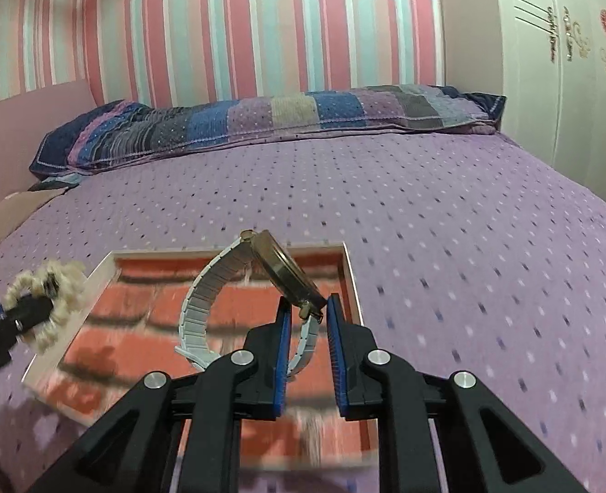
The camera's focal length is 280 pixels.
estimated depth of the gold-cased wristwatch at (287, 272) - 11.2 cm
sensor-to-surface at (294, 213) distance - 46.1 cm
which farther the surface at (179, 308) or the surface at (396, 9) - The surface at (396, 9)
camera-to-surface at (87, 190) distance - 73.2 cm
